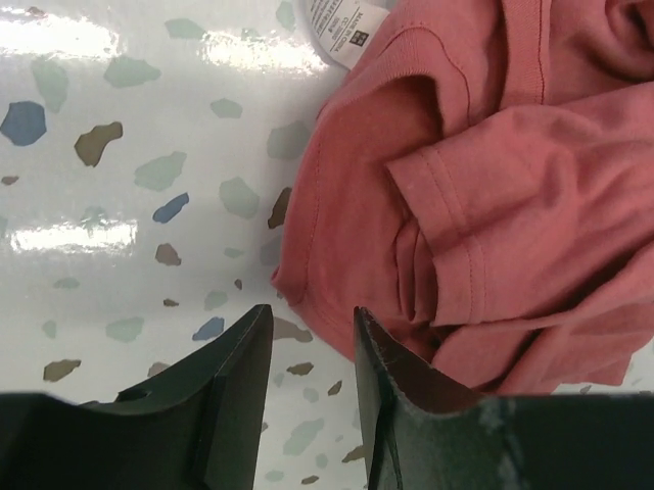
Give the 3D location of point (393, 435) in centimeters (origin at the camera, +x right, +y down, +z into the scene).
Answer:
(0.9, 2.9, 6.1)

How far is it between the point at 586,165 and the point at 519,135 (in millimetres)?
36

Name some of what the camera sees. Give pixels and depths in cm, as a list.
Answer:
- smooth white printed label (341, 26): 14.4 cm

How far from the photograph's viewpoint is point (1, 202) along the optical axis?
139 mm

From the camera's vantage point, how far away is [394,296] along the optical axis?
18.9 centimetres

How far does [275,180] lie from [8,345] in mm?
124

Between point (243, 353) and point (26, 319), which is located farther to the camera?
point (26, 319)

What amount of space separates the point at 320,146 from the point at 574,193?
0.115 meters

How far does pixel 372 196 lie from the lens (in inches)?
6.88

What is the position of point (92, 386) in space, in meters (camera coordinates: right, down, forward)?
(-0.105, 0.060, 0.171)

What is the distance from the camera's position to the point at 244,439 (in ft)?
0.325

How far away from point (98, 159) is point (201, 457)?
4.72 inches

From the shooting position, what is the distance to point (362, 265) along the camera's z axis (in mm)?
182

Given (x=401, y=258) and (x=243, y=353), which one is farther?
(x=401, y=258)

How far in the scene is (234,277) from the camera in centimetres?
17.4

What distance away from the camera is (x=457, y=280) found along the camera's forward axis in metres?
0.161

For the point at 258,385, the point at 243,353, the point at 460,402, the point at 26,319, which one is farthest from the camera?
the point at 26,319

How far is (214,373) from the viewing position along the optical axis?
0.085 m
